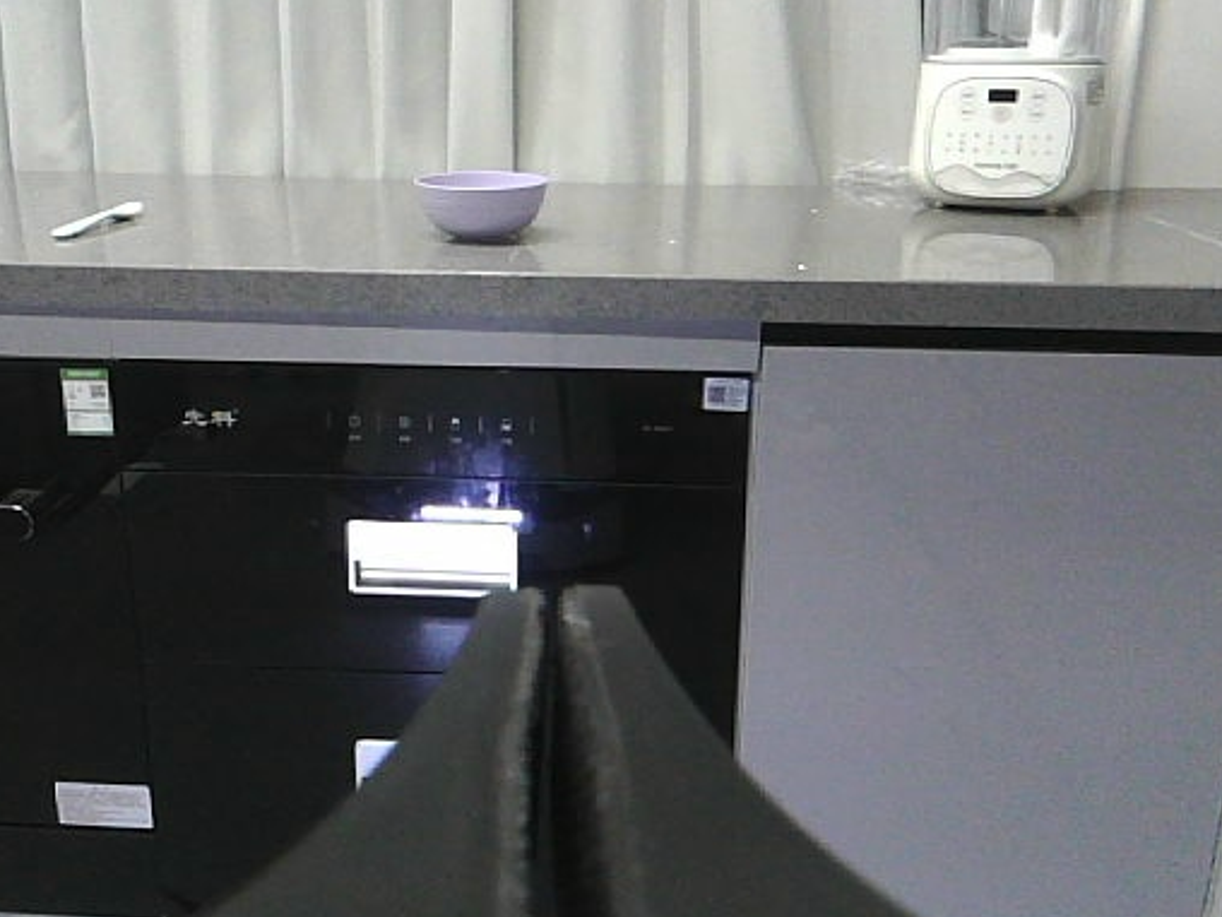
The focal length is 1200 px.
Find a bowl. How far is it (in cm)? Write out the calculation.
Pixel: (475, 205)
Opposite edges: (422, 205), (540, 205)
Apparent span = 540 - 422 = 118 px
Real span ~ 11.4 cm
Distance from the camera = focal length * real span / apparent span = 1200 * 11.4 / 118 = 115.9 cm
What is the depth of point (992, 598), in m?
1.11
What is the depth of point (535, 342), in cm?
106.8
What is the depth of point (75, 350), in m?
1.10
